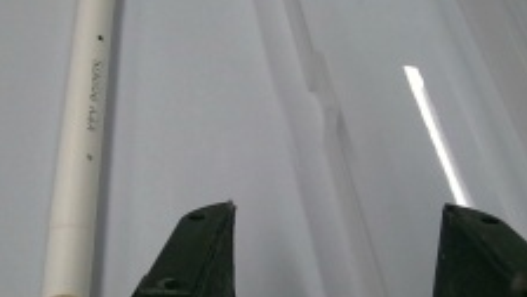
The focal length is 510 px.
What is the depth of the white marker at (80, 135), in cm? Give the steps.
Actual span ≈ 1.3 cm
Endpoints: (61, 134), (103, 137)
Apparent span = √((103 − 61)² + (137 − 134)²) = 42 px
Distance = focal length × actual span ÷ apparent span = 510 × 1.3 ÷ 42 = 15.8 cm
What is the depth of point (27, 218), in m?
0.161
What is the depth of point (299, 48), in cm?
19.1
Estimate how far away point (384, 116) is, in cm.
18.0
